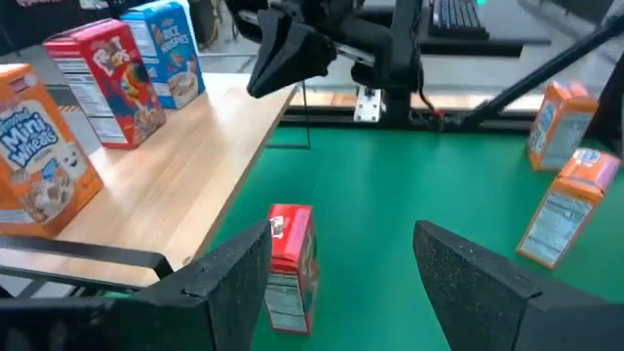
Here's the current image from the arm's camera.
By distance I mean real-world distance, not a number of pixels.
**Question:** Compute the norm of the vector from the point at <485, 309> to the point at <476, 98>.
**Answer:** 736mm

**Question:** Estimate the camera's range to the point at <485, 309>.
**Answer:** 69mm

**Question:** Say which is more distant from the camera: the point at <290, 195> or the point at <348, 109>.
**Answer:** the point at <348, 109>

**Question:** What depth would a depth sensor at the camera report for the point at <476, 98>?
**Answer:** 698mm

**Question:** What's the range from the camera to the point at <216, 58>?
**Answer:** 3602mm

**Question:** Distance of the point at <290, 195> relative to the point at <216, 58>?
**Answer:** 3570mm

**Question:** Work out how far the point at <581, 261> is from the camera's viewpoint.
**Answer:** 376mm

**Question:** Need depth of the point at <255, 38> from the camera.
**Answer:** 362mm

